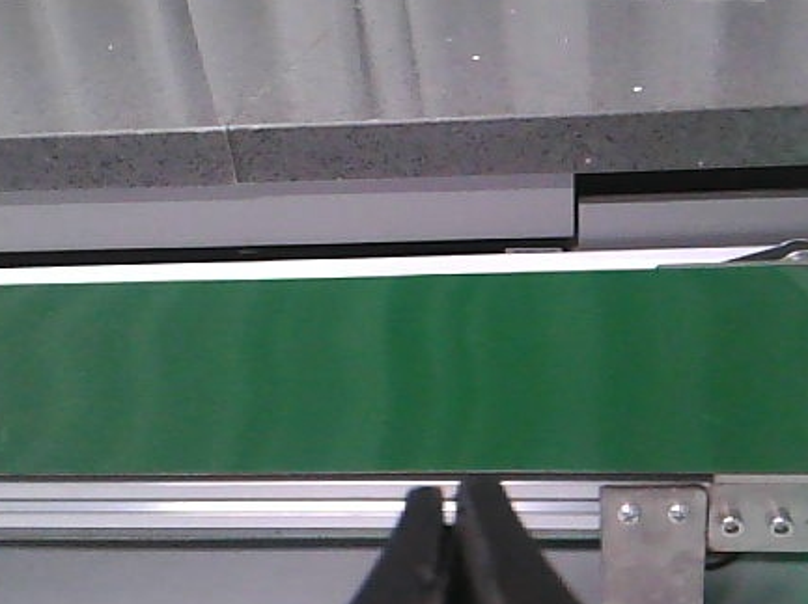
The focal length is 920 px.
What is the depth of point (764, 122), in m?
0.555
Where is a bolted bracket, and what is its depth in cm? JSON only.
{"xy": [652, 522], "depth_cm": 29.8}
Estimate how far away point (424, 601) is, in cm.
8.4
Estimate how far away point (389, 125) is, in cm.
57.5
